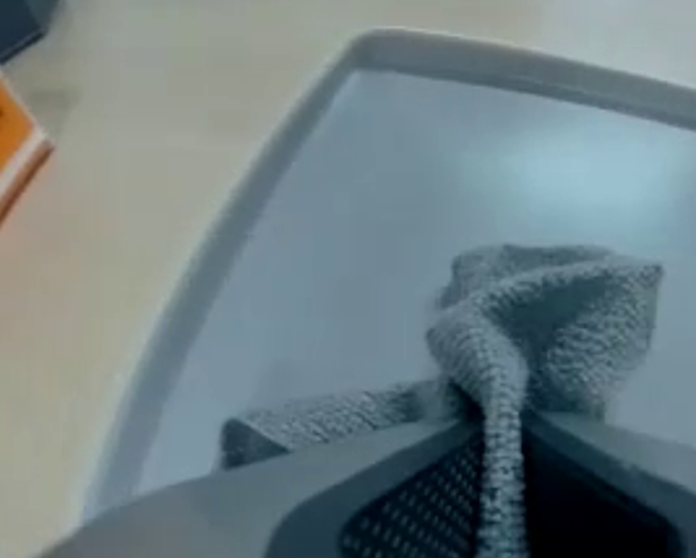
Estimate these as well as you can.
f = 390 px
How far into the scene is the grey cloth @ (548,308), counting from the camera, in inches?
Approximately 4.1 in.
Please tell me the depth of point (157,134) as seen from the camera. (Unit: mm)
246 mm from the camera.
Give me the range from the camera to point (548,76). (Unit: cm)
Its depth is about 17.4 cm.
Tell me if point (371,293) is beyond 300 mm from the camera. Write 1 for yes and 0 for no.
0
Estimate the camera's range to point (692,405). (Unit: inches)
Close to 3.8 in.
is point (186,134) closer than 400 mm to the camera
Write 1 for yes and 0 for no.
1
